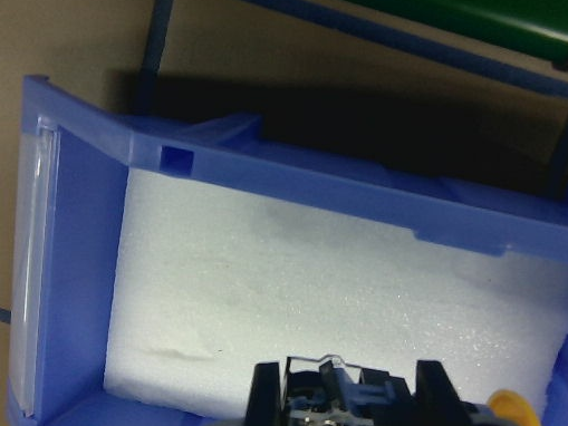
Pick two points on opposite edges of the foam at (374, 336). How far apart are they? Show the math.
Real size ≈ 25.6 cm
Edges: (116, 279), (549, 375)
Size in pixels = √((549 - 116)² + (375 - 279)²) = 444 px
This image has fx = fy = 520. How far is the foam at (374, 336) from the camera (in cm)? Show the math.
Depth = focal length · real size / size in pixels = 520 · 25.6 / 444 = 30.0 cm
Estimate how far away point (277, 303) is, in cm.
29.8
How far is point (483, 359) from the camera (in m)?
0.297
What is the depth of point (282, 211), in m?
0.284
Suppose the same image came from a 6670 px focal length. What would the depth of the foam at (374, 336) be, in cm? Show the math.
Depth = focal length · real size / size in pixels = 6670 · 25.6 / 444 = 384.6 cm
